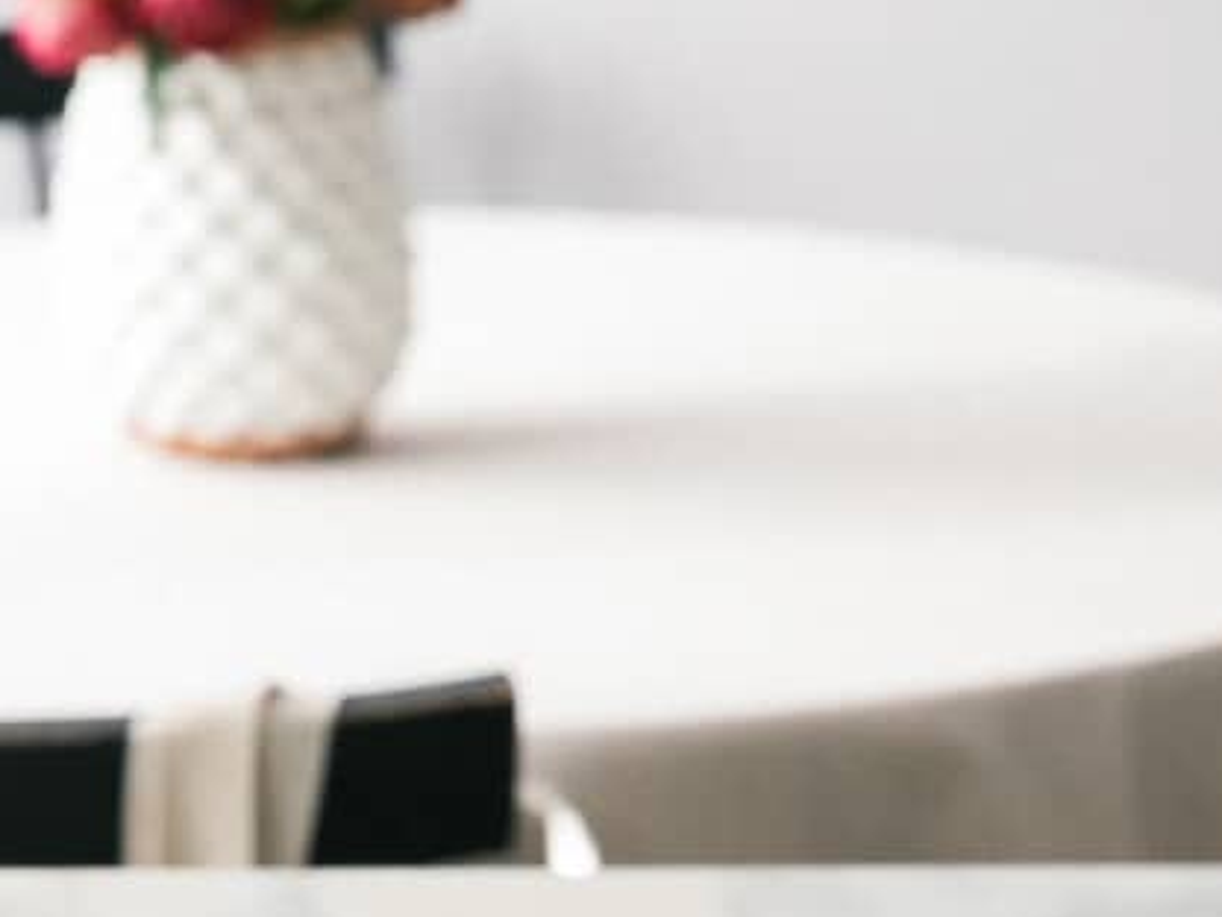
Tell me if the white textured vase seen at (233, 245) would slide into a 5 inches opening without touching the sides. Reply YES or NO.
NO.
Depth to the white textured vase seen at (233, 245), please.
Approximately 247.3 centimetres.
